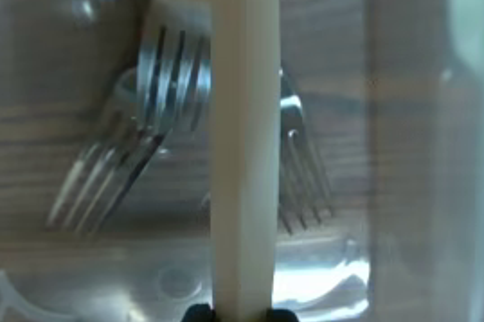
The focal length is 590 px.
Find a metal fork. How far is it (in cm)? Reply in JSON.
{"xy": [123, 144], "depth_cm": 22.1}
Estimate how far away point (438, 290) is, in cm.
24.4
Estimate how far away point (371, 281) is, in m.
0.243
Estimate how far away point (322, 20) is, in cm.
20.8
